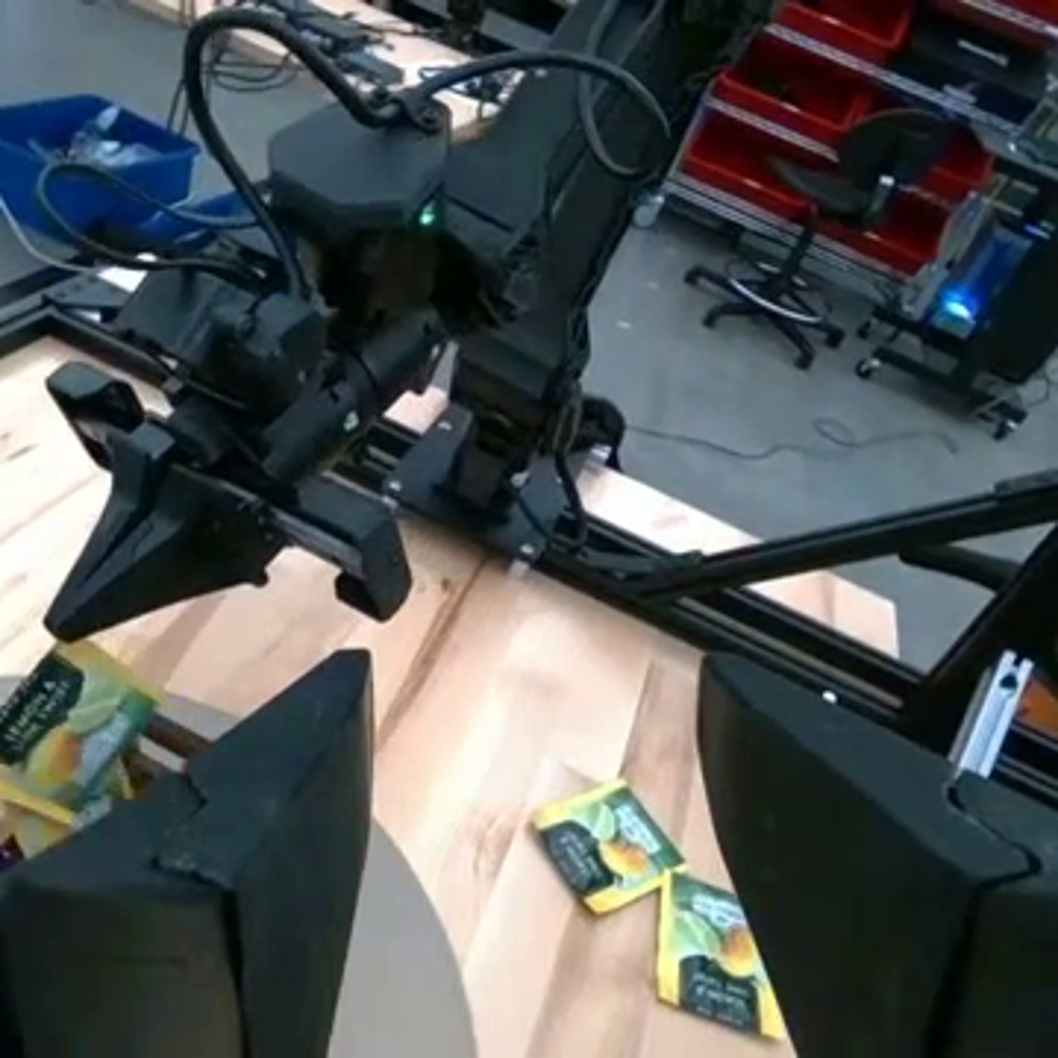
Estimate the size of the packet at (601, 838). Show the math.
Physical size ≈ 6.3 cm
Edge pixels: (571, 798), (642, 892)
Size in the image = sqrt((642 - 571)^2 + (892 - 798)^2) = 118 px
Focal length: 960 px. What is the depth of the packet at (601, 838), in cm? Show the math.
Distance from the camera = focal length * physical size / size in the image = 960 * 6.3 / 118 = 51.3 cm
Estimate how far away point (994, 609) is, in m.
0.623
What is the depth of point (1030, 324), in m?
3.679
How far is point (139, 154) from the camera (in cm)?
276.5
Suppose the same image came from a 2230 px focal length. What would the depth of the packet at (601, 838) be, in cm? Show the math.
Distance from the camera = focal length * physical size / size in the image = 2230 * 6.3 / 118 = 119.1 cm
